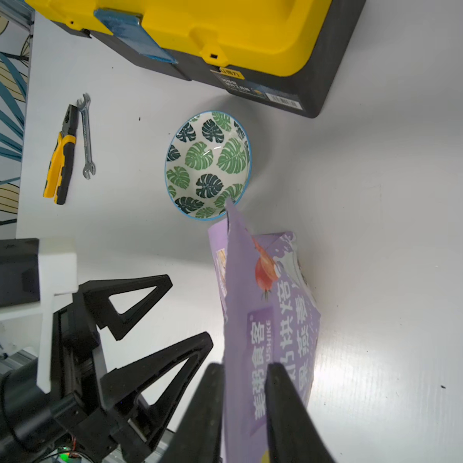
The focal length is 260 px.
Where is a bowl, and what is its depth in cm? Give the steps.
Position in the image: (210, 155)
Edges: (165, 163), (251, 167)
Apparent size = √((251 - 165)² + (167 - 163)²) = 86 px
True size ≈ 11.3 cm
Depth = focal length × true size / apparent size = 260 × 11.3 / 86 = 34.2 cm
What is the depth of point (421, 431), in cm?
26.2
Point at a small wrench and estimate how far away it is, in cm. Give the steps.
Position in the image: (89, 171)
Edges: (82, 94), (89, 179)
Apparent size = √((89 - 82)² + (179 - 94)²) = 85 px
True size ≈ 15.2 cm
Depth = focal length × true size / apparent size = 260 × 15.2 / 85 = 46.5 cm
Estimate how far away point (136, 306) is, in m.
0.279
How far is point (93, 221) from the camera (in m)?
0.472
